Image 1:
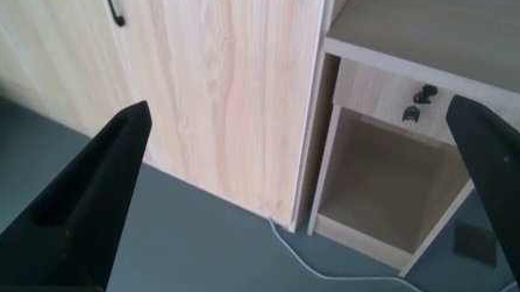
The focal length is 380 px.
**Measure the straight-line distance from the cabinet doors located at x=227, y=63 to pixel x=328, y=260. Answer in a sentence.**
The distance separating the cabinet doors located at x=227, y=63 and pixel x=328, y=260 is roughly 653 millimetres.

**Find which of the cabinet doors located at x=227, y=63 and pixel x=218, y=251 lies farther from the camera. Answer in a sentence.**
Between the cabinet doors located at x=227, y=63 and pixel x=218, y=251, the more distant from the lens is pixel x=218, y=251.

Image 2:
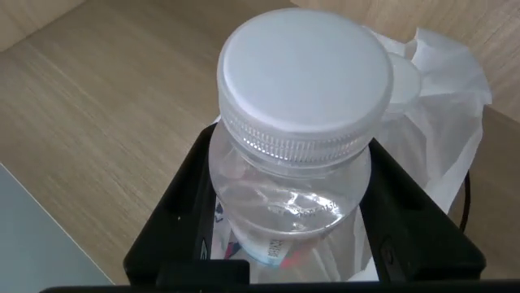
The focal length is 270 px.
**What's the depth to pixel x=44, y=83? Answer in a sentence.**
From where the picture was taken, pixel x=44, y=83 is about 379 millimetres away.

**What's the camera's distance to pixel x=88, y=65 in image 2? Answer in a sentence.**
The range from the camera to pixel x=88, y=65 in image 2 is 394 millimetres.

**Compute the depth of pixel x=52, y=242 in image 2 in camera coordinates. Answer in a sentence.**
Measured from the camera, pixel x=52, y=242 in image 2 is 289 millimetres away.

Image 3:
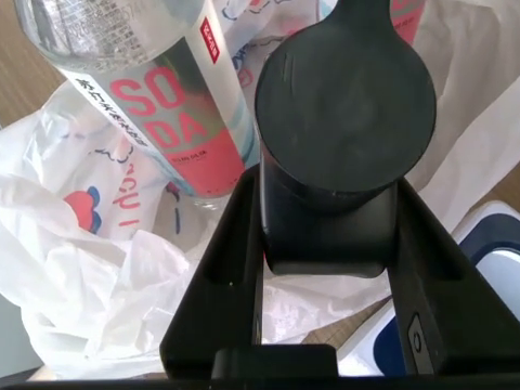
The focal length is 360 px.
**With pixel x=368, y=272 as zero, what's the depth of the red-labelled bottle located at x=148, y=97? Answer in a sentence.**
The camera's distance to the red-labelled bottle located at x=148, y=97 is greater than its distance to pixel x=368, y=272 by 25 millimetres.

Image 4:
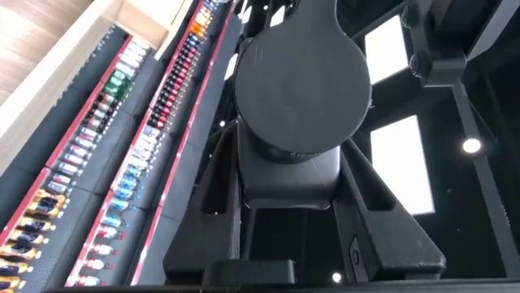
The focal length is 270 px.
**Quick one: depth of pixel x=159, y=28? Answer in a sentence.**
Pixel x=159, y=28 lies at roughly 886 millimetres from the camera.

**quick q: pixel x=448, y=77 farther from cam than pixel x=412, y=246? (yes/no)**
yes

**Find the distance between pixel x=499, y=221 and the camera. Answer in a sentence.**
In this image, the depth of pixel x=499, y=221 is roughly 1383 millimetres.

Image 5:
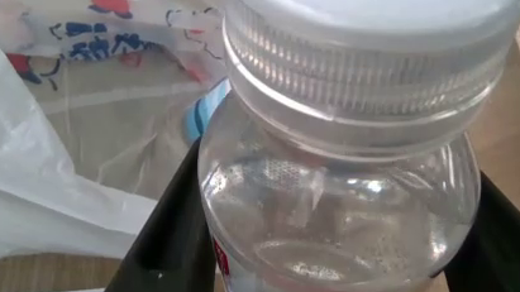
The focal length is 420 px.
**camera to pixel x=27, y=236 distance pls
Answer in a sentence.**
Pixel x=27, y=236 lies at roughly 223 millimetres from the camera.

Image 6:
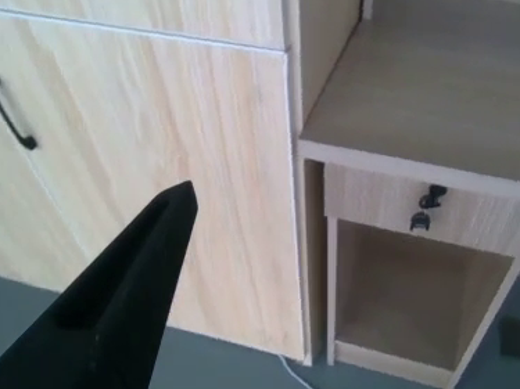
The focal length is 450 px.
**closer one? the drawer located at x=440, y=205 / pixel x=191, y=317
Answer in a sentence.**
In the depth comparison of the drawer located at x=440, y=205 and pixel x=191, y=317, the closer one is the drawer located at x=440, y=205.

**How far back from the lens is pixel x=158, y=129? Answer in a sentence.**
Measured from the camera, pixel x=158, y=129 is 623 millimetres away.

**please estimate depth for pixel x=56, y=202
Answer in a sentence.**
Pixel x=56, y=202 is at a depth of 863 millimetres.

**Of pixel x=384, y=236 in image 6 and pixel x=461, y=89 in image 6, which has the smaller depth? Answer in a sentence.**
Between pixel x=461, y=89 in image 6 and pixel x=384, y=236 in image 6, the nearer to the camera turns out to be pixel x=461, y=89 in image 6.

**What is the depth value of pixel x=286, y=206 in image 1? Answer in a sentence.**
Relative to the camera, pixel x=286, y=206 in image 1 sits at a depth of 995 millimetres.

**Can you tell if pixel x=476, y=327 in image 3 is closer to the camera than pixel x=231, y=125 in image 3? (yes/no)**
yes

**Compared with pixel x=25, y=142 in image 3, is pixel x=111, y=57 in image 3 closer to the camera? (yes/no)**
yes

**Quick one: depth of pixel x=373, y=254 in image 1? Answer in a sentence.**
Pixel x=373, y=254 in image 1 is at a depth of 1054 millimetres.

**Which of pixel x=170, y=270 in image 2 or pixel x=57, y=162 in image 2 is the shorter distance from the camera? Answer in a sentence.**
From the camera's viewpoint, the closer of pixel x=170, y=270 in image 2 and pixel x=57, y=162 in image 2 is pixel x=170, y=270 in image 2.

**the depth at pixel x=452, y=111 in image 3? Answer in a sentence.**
The scene depth at pixel x=452, y=111 in image 3 is 241 millimetres.

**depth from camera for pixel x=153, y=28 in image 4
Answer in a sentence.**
Relative to the camera, pixel x=153, y=28 in image 4 sits at a depth of 888 millimetres.

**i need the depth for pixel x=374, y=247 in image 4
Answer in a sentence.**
In camera coordinates, pixel x=374, y=247 in image 4 has a depth of 67 millimetres.

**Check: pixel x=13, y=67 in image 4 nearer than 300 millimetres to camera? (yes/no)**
no

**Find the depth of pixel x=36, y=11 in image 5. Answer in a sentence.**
Pixel x=36, y=11 in image 5 is at a depth of 279 millimetres.

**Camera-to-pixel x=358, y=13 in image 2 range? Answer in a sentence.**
The picture puts pixel x=358, y=13 in image 2 at a depth of 373 millimetres.

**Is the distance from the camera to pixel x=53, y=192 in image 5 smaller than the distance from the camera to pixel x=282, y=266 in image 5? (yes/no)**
no

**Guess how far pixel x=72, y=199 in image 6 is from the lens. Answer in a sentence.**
The distance between the lens and pixel x=72, y=199 in image 6 is 833 millimetres.

